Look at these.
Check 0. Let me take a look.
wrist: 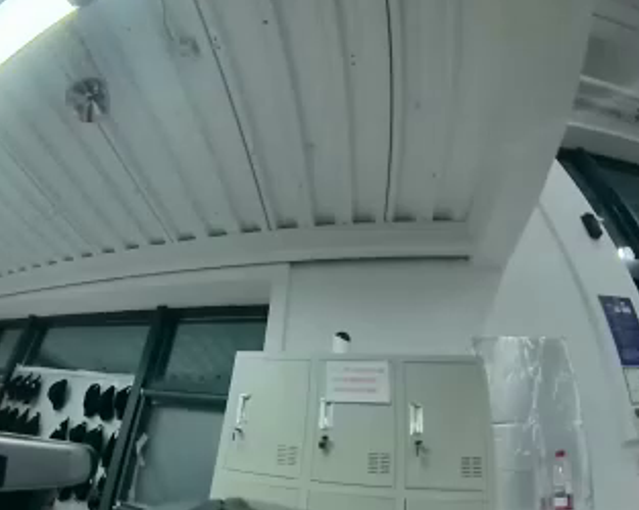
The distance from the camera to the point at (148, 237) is 2.1 m.
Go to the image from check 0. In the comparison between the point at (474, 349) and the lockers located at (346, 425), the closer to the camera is the lockers located at (346, 425).
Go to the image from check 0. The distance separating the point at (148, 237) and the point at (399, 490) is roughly 2.2 m.
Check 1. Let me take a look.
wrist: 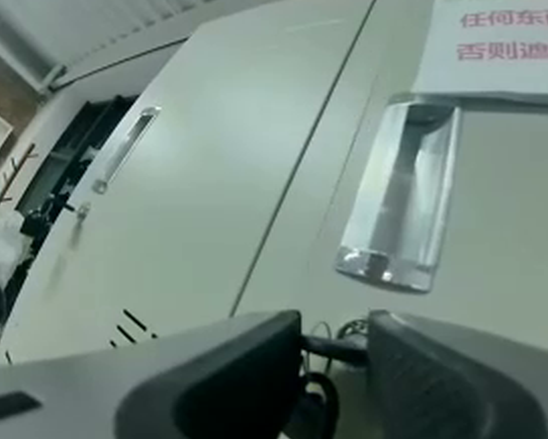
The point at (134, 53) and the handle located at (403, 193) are 2.6 m apart.
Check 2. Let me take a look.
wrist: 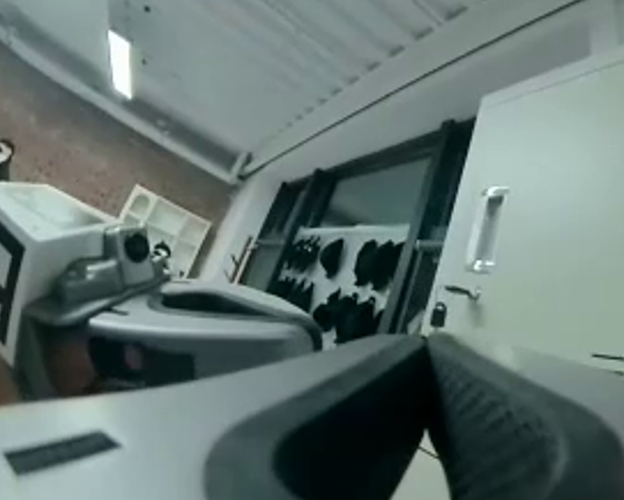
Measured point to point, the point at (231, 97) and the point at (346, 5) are 2.0 m apart.
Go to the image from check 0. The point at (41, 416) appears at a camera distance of 1.6 m.
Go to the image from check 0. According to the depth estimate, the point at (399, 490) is 0.8 m from the camera.
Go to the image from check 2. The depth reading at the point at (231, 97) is 3.3 m.
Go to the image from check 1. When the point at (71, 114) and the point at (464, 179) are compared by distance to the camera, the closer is the point at (464, 179).
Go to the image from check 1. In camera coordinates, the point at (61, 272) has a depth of 0.3 m.
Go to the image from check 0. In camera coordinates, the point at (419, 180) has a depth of 1.8 m.
